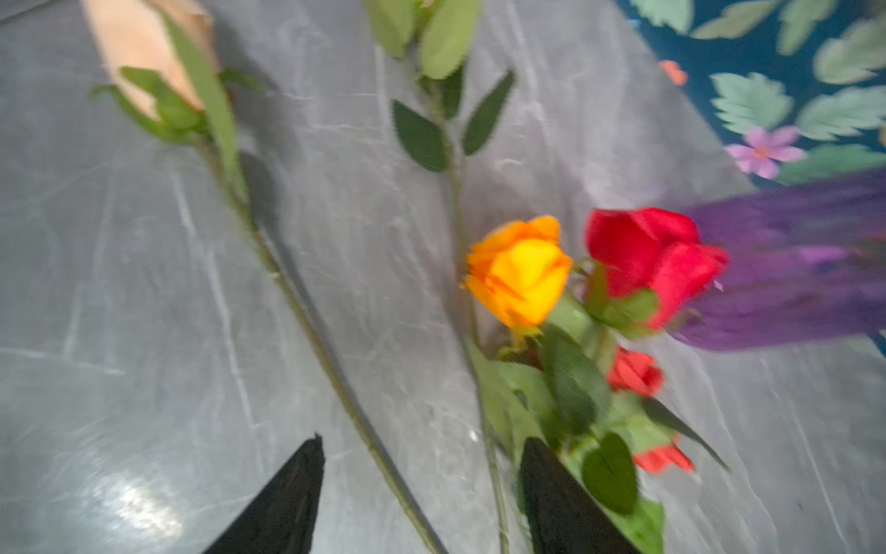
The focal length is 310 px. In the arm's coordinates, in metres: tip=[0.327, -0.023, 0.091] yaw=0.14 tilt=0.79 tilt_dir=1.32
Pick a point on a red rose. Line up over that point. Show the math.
Red rose: pixel (647, 247)
Spot straight below the gripper: (369, 420)
Offset right in the picture ≈ 0.104 m
Offset up in the picture ≈ 0.073 m
Picture right, in the arm's axes = (cos(yaw), sin(yaw)) = (cos(0.14), sin(0.14)) = (0.990, 0.140)
Picture up, in the arm's axes = (-sin(yaw), cos(yaw)) = (-0.140, 0.990)
Move = offset right · picture right + offset up · picture up = 0.104 · (0.990, 0.140) + 0.073 · (-0.140, 0.990) = (0.093, 0.087) m
New position = tip + move = (0.327, -0.023) + (0.093, 0.087) = (0.420, 0.064) m
Distance to move = √(0.093² + 0.087²) = 0.127 m
Lined up before the move (within 0.02 m)? 0.127 ≥ 0.02, so no
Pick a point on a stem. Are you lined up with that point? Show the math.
Stem: pixel (204, 147)
Spot straight below the gripper: (369, 420)
Offset right in the picture ≈ -0.089 m
Offset up in the picture ≈ 0.126 m
Picture right, in the arm's axes = (cos(yaw), sin(yaw)) = (cos(0.14), sin(0.14)) = (0.990, 0.140)
Picture up, in the arm's axes = (-sin(yaw), cos(yaw)) = (-0.140, 0.990)
Move = offset right · picture right + offset up · picture up = -0.089 · (0.990, 0.140) + 0.126 · (-0.140, 0.990) = (-0.106, 0.112) m
New position = tip + move = (0.327, -0.023) + (-0.106, 0.112) = (0.221, 0.089) m
Distance to move = √((-0.106)² + 0.112²) = 0.154 m
Lined up (within 0.02 m)? 0.154 ≥ 0.02, so no
